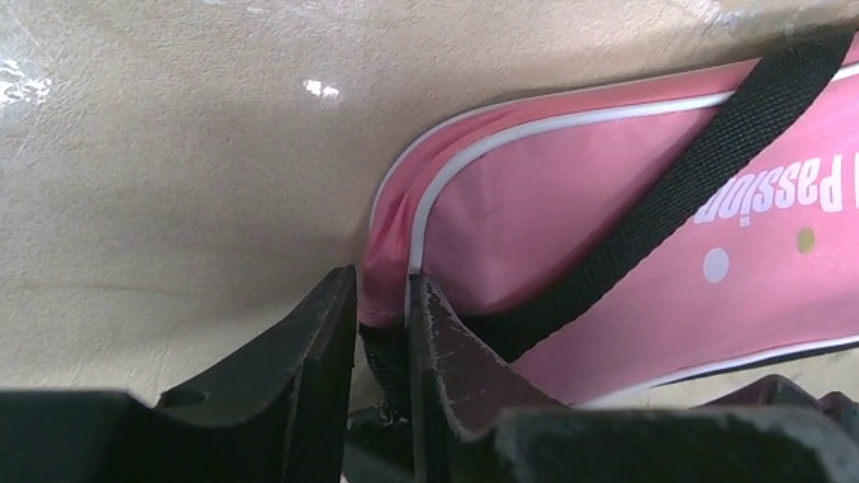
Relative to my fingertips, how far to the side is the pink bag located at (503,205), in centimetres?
right by 3.2 centimetres

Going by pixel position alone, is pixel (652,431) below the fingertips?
yes

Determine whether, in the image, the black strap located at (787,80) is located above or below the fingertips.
above

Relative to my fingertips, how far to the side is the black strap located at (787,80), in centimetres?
right by 11.7 centimetres

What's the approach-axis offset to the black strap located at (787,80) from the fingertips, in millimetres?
approx. 54 millimetres

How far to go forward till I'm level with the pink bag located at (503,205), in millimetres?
approx. 21 millimetres

